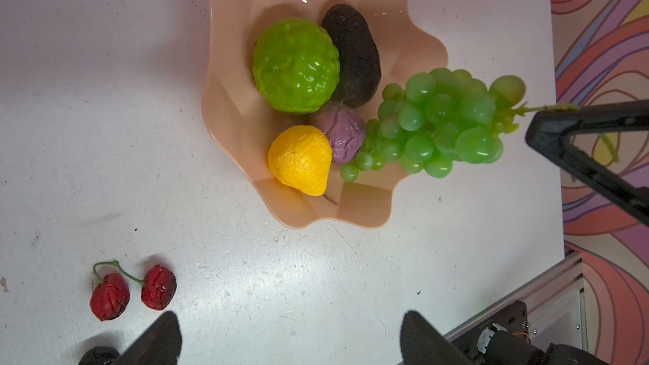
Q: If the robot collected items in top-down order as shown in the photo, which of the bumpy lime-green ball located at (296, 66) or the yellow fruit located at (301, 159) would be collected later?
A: the yellow fruit
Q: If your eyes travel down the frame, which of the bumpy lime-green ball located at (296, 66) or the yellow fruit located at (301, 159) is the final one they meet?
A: the yellow fruit
